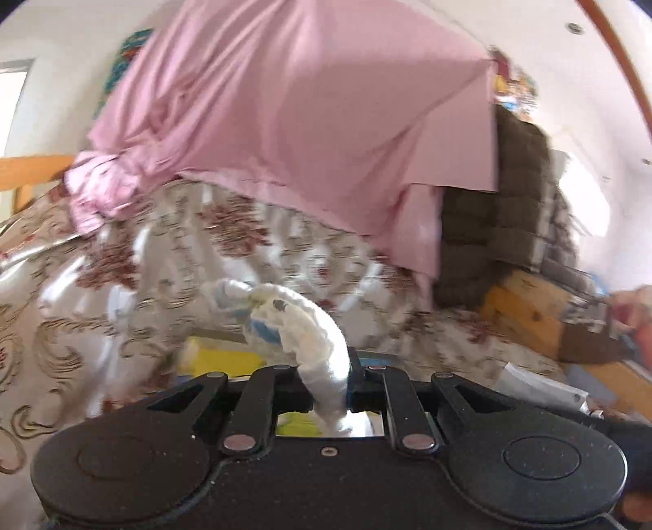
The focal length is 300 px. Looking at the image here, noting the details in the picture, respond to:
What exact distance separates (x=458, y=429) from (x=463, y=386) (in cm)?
2.5

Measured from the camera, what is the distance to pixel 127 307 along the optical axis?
0.355m

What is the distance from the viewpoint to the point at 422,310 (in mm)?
732

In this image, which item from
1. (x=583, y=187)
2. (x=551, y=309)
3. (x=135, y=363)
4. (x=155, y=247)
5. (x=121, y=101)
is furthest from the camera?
(x=583, y=187)

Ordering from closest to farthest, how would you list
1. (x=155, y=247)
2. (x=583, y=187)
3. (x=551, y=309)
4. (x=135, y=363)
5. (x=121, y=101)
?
(x=135, y=363) → (x=155, y=247) → (x=551, y=309) → (x=121, y=101) → (x=583, y=187)

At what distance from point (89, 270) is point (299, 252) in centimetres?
40.5

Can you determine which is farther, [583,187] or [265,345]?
[583,187]

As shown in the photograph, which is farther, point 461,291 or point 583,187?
point 583,187

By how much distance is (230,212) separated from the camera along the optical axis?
610mm

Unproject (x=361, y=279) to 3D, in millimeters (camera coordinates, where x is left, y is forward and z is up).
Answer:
(-64, 624, 3)

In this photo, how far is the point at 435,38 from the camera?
0.937 m

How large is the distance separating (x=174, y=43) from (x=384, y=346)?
44.04 inches

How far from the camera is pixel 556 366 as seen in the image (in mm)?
475

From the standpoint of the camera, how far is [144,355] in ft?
1.061

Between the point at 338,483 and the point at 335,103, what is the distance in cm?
105.6

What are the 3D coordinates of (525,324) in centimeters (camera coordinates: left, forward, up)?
(-47.5, 62.4, -10.5)

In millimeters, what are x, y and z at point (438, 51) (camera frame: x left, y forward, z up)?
(-455, 953, 963)

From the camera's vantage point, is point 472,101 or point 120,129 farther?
point 472,101

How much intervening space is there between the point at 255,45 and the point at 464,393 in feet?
3.625

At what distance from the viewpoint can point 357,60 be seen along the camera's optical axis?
0.882 meters

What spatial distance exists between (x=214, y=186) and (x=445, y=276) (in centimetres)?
63.0

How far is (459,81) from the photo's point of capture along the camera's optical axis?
983 mm

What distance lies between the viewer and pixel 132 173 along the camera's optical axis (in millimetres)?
614
